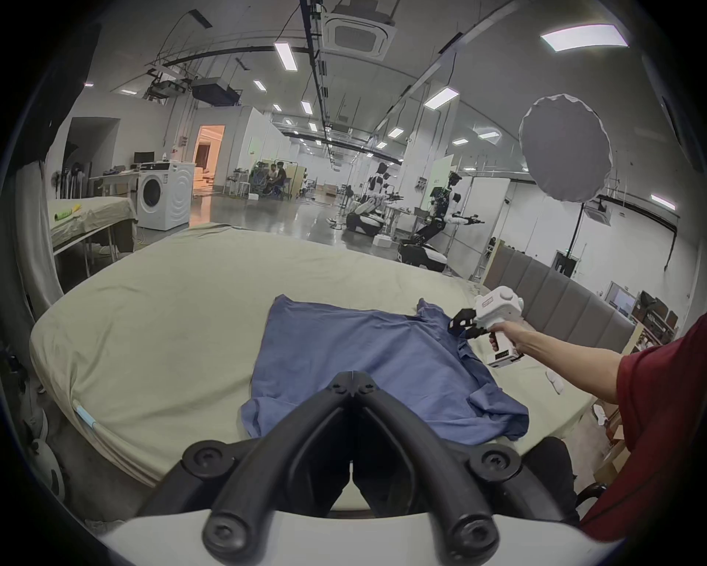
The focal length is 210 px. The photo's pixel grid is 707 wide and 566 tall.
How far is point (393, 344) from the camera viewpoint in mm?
504

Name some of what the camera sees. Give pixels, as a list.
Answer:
- washing machine (162, 199)
- round photo light (565, 148)

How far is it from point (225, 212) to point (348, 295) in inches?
148.97

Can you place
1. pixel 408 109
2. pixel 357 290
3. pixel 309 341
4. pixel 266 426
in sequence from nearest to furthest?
pixel 266 426 → pixel 309 341 → pixel 357 290 → pixel 408 109

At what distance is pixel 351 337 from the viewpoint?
0.48m

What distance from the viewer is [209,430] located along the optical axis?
195 mm

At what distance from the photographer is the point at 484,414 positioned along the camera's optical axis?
0.33 m

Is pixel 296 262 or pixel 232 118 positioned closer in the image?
pixel 296 262

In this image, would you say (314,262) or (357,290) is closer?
(357,290)

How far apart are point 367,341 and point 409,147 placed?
677.4cm

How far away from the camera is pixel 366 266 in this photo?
3.306ft

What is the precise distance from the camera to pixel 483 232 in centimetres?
273.1

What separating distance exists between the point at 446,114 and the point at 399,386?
752.5 cm

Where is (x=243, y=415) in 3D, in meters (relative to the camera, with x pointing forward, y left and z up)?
(0.233, 0.157, -0.187)

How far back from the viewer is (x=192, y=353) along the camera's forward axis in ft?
0.98

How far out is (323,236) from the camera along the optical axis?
3.32m

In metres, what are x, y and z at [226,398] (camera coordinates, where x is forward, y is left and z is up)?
(0.253, 0.196, -0.177)

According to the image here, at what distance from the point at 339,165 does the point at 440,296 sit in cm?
780.0
